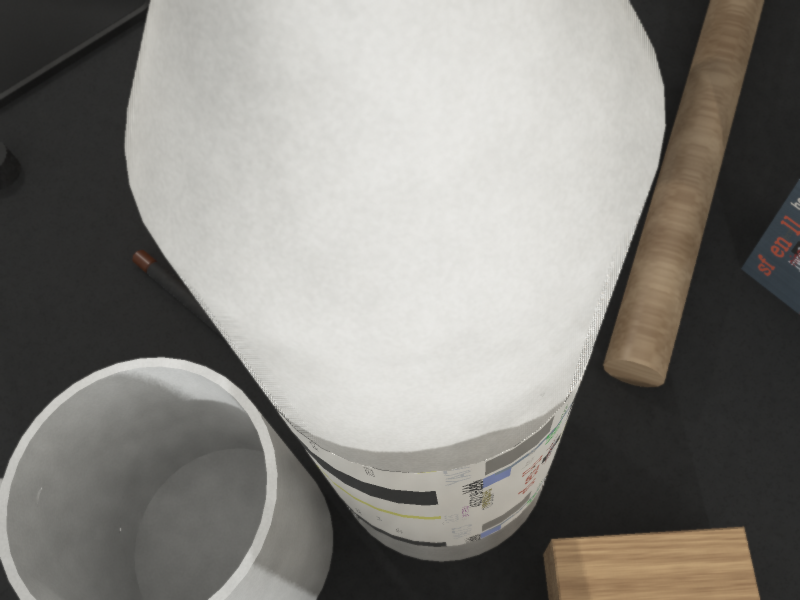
What distance is pixel (655, 355) from the camera at (centimetres)? Format: JSON
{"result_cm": 33.1}

What distance is pixel (730, 62) from the camera at (centimetres)? Format: JSON
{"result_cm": 38.6}

What distance is pixel (311, 377) from the camera at (centimetres)? Format: JSON
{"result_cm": 13.6}

What distance is pixel (57, 463) from the camera at (centimetres)? Format: JSON
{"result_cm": 26.9}

What distance is pixel (375, 426) from the camera at (centimetres)? Format: JSON
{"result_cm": 15.5}

What distance is pixel (778, 465) from the camera at (centimetres)? Format: JSON
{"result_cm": 33.3}

